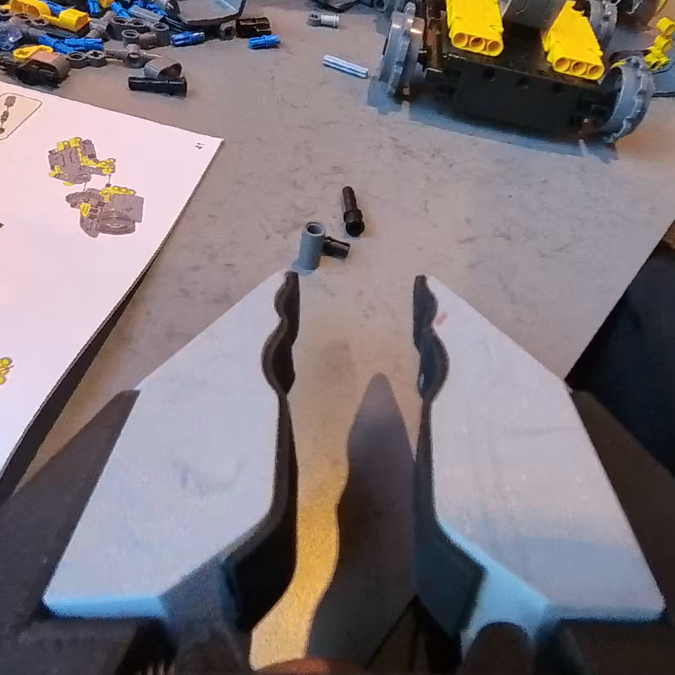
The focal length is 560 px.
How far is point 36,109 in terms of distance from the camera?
0.740ft

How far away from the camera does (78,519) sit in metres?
0.074

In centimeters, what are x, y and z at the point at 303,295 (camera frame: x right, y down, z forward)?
(-1.1, -1.5, 18.9)

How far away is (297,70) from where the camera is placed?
27.9 cm

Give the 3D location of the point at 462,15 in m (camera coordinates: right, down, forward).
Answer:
(0.058, -0.149, 0.256)

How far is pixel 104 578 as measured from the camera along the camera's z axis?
0.220ft

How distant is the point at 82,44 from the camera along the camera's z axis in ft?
0.834

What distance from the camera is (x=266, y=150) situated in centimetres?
23.5

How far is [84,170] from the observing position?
208 mm

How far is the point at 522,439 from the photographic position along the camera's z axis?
84mm

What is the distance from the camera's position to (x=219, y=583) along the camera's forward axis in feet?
0.221
